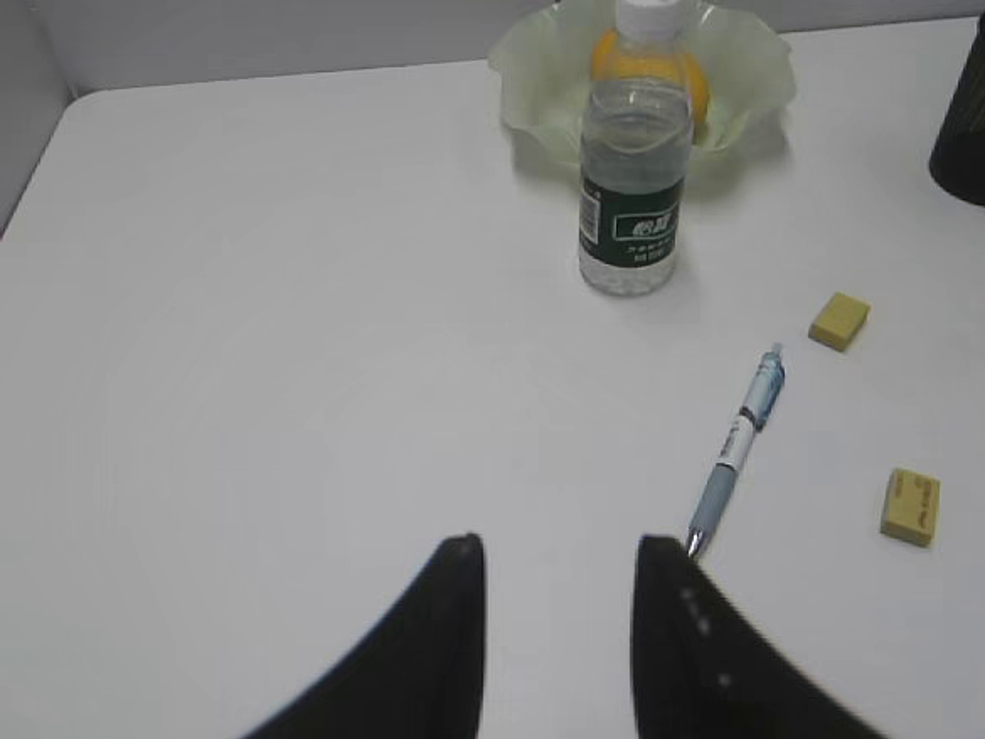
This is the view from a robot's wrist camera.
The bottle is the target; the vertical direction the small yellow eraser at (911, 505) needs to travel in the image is up.
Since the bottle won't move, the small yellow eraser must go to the left in the image to meet it.
